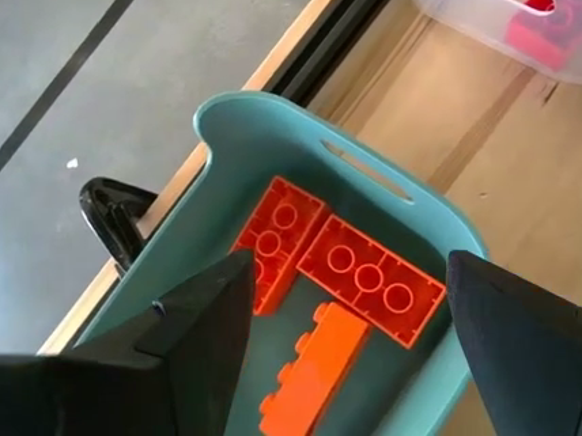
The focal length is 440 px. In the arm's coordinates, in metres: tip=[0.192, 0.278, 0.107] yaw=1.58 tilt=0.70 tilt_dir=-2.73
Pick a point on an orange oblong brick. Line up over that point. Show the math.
Orange oblong brick: pixel (367, 277)
Where the gripper would land: (410, 295)
Offset right in the picture ≈ -0.020 m
Offset up in the picture ≈ 0.009 m
Picture right, in the arm's axes = (cos(yaw), sin(yaw)) = (cos(1.58), sin(1.58)) = (-0.009, 1.000)
Picture up, in the arm's axes = (-sin(yaw), cos(yaw)) = (-1.000, -0.009)
Move = offset right × picture right + offset up × picture up = -0.020 × (-0.009, 1.000) + 0.009 × (-1.000, -0.009) = (-0.009, -0.020) m
Goal = tip + move = (0.192, 0.278) + (-0.009, -0.020) = (0.183, 0.258) m
Length of the move = √((-0.009)² + (-0.020)²) = 0.022 m
Lined up before the move (within 0.02 m)? 0.022 ≥ 0.02, so no
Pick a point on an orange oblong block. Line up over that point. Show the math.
Orange oblong block: pixel (310, 376)
Where the gripper would land: (410, 295)
Offset right in the picture ≈ -0.044 m
Offset up in the picture ≈ -0.036 m
Picture right, in the arm's axes = (cos(yaw), sin(yaw)) = (cos(1.58), sin(1.58)) = (-0.009, 1.000)
Picture up, in the arm's axes = (-sin(yaw), cos(yaw)) = (-1.000, -0.009)
Move = offset right × picture right + offset up × picture up = -0.044 × (-0.009, 1.000) + (-0.036) × (-1.000, -0.009) = (0.036, -0.044) m
Goal = tip + move = (0.192, 0.278) + (0.036, -0.044) = (0.228, 0.234) m
Length of the move = √(0.036² + (-0.044)²) = 0.057 m
Lined up before the move (within 0.02 m)? 0.057 ≥ 0.02, so no
